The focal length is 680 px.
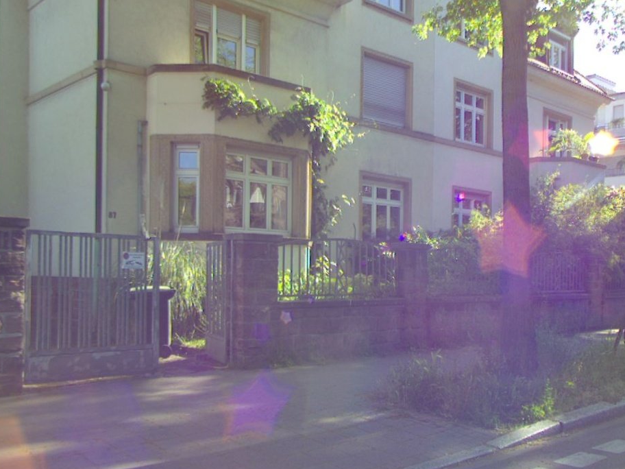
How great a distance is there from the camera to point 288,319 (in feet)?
31.8

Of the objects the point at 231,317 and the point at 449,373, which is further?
the point at 231,317

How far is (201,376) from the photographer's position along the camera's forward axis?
325 inches

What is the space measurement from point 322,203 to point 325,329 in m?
7.08

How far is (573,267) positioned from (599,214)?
21.3 ft

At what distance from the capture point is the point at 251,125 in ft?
46.4

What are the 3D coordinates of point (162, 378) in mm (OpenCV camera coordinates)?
(-1783, 1652, 8103)

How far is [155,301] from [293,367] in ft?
8.56

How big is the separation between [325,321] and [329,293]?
3.14 feet

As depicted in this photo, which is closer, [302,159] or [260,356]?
[260,356]

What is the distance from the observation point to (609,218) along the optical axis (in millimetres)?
20650

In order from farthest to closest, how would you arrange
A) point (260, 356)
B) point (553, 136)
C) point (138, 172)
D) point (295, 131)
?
1. point (553, 136)
2. point (295, 131)
3. point (138, 172)
4. point (260, 356)

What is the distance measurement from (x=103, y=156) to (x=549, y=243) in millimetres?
9423

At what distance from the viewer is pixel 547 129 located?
24514 mm

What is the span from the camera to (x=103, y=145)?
13.4 metres

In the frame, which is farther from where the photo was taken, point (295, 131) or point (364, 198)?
point (364, 198)

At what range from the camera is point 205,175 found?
1346cm

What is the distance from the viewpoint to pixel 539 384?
7438 millimetres

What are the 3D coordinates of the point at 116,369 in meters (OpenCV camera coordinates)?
(-2.35, 1.56, 8.15)

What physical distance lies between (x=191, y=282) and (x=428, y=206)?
9410 millimetres

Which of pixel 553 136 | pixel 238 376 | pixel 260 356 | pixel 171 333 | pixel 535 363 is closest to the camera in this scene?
pixel 535 363

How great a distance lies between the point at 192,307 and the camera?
12056mm

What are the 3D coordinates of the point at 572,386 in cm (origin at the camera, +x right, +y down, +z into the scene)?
(291, 163, 745)
